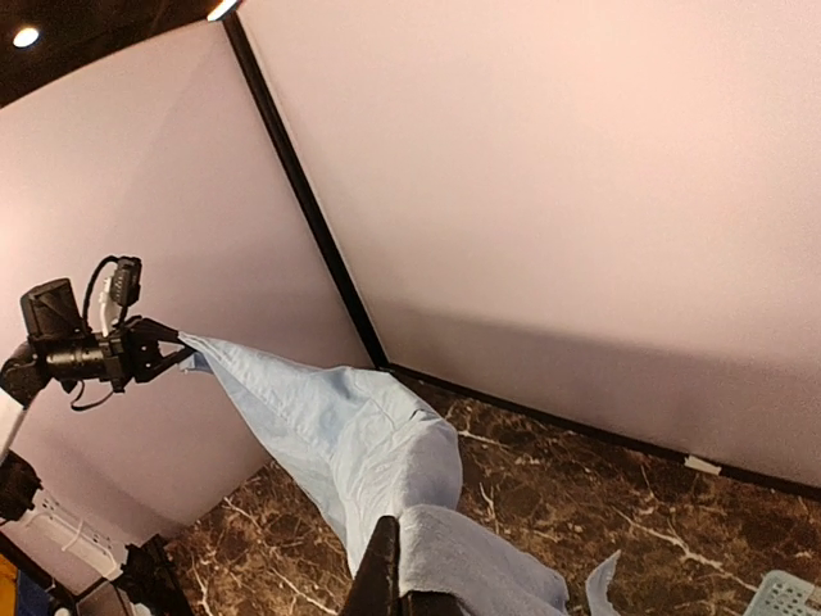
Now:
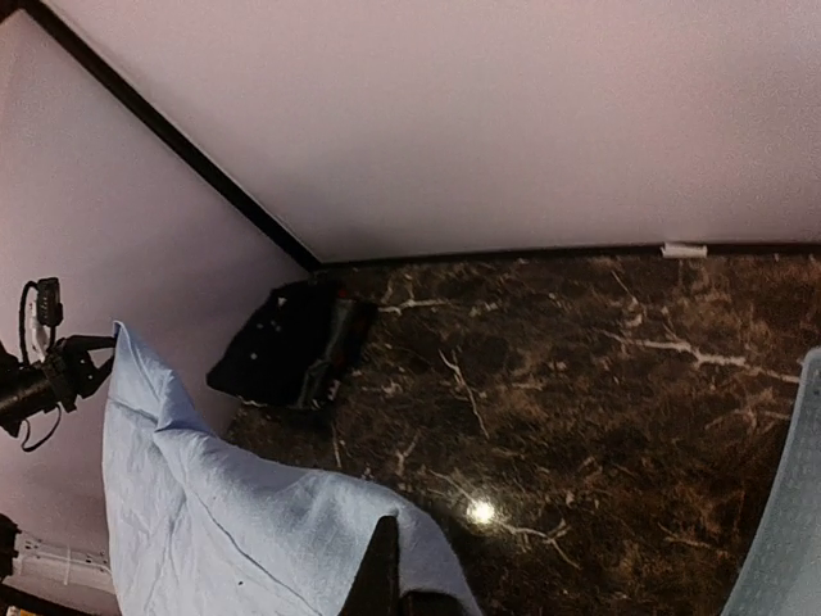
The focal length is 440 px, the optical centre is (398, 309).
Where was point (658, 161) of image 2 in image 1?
[709, 395]
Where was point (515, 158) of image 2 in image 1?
[601, 355]
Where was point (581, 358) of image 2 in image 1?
[596, 527]
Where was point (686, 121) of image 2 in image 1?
[742, 373]
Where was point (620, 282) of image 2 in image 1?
[644, 477]
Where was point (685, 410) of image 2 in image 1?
[664, 590]
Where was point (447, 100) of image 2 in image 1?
[568, 292]
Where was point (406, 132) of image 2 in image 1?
[522, 301]
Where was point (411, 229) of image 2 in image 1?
[488, 371]
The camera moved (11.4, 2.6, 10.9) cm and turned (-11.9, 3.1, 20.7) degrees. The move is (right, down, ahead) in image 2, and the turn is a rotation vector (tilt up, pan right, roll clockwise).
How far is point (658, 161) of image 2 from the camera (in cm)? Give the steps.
In image 1: (709, 395)
Lens distortion: too large to triangulate
Depth by eye ~ 43.0 cm
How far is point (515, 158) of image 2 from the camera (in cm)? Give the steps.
In image 1: (601, 355)
Lens distortion: too large to triangulate
Depth by eye ~ 53.9 cm
